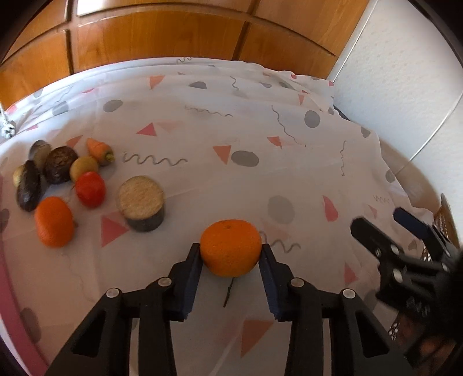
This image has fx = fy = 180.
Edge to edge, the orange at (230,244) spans 38 millimeters.
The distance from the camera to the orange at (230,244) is 103 millimeters.
